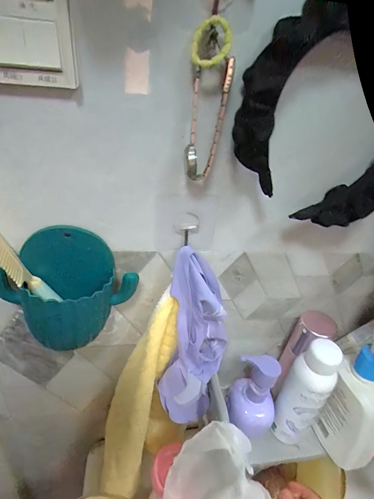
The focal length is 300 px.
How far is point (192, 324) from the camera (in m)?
0.315
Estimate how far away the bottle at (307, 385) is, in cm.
37.6
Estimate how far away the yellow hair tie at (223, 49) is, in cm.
21.7
